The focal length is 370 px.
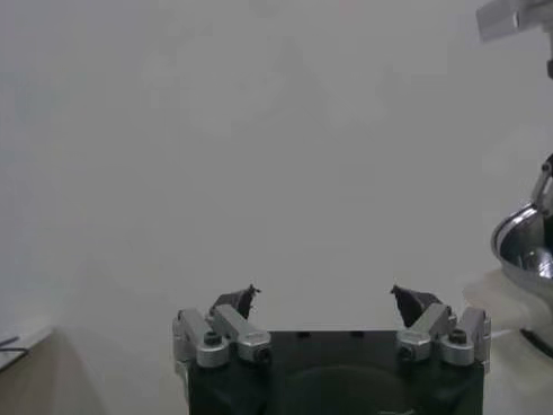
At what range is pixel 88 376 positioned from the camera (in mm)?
679

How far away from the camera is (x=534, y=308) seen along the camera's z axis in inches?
10.86

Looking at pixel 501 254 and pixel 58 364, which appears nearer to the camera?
pixel 501 254

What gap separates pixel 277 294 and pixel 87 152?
0.38 metres

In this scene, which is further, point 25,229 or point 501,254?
point 25,229

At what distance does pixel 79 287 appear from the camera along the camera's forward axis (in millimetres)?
651

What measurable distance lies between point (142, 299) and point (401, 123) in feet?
1.70

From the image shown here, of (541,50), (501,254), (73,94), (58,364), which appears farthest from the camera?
(58,364)

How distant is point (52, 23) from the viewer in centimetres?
58.4

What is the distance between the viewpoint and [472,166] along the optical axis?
1.844 ft

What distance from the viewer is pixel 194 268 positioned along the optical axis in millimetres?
632

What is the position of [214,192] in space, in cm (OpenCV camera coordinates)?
(-9.8, -2.4, 60.8)

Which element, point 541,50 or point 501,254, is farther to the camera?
point 541,50

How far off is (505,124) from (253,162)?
395mm

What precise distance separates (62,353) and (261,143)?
508mm

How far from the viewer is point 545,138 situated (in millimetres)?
541

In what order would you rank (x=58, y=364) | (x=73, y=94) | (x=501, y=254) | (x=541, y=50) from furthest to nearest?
(x=58, y=364) > (x=73, y=94) > (x=541, y=50) > (x=501, y=254)

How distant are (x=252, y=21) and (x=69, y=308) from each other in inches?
22.05

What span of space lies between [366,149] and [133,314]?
48.0 centimetres

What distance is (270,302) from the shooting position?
63.4 centimetres

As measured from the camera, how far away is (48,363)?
26.70 inches

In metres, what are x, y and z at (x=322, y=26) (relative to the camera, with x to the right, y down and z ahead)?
(0.070, -0.269, 0.548)

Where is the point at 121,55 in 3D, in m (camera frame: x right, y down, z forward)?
(-0.236, -0.231, 0.584)
